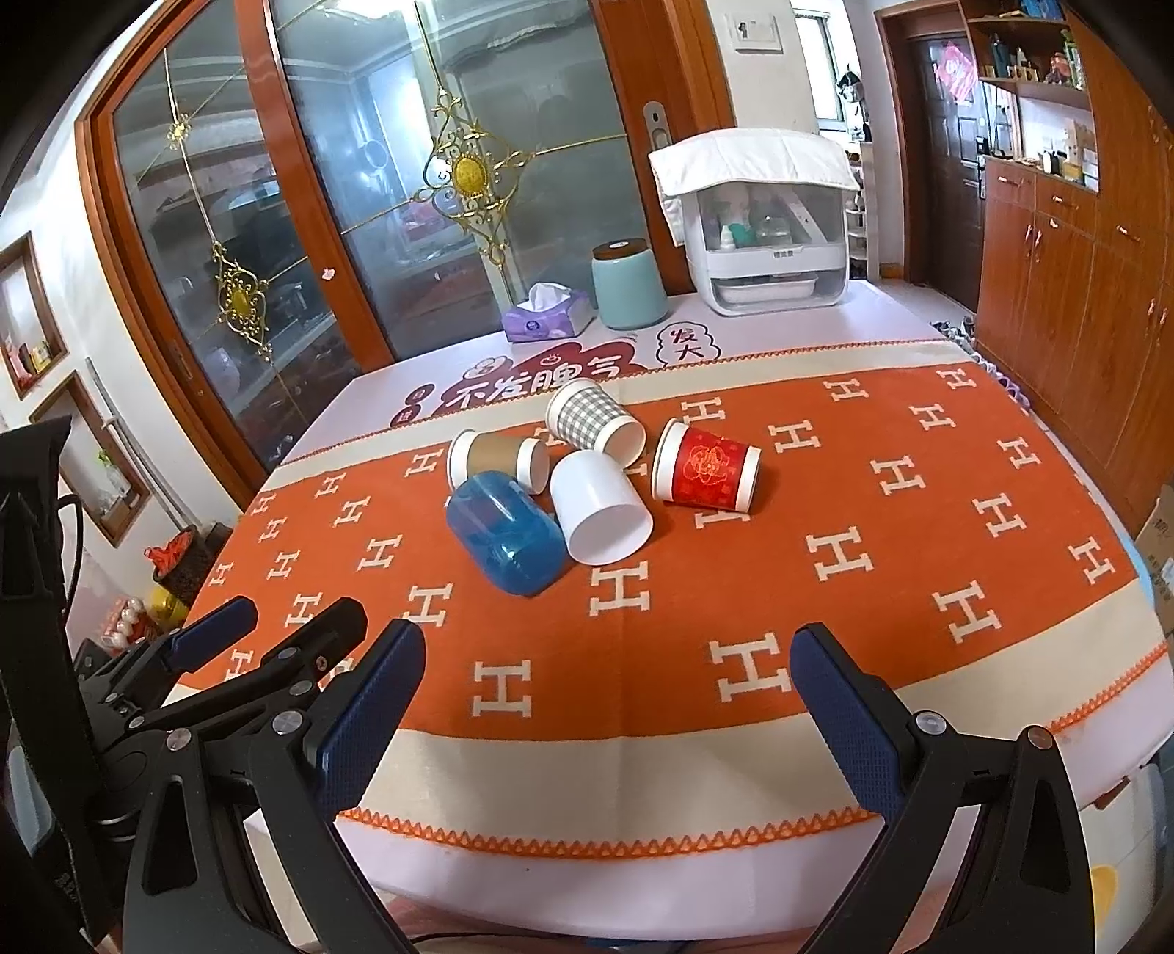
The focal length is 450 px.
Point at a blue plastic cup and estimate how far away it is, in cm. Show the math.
Location: (515, 541)
Opposite edges: (477, 563), (536, 504)
Apparent span = √((536 − 477)² + (563 − 504)²) = 83 px
Actual span ≈ 6.8 cm
Depth = focal length × actual span / apparent span = 450 × 6.8 / 83 = 36.9 cm
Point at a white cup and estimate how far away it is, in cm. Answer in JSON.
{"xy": [605, 521], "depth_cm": 33.6}
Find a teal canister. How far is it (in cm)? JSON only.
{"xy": [629, 289], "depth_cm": 64.4}
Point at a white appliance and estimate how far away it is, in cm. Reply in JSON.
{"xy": [752, 203], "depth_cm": 54.0}
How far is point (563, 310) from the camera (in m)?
0.695
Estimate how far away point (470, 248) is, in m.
0.756
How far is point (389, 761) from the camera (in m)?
0.268
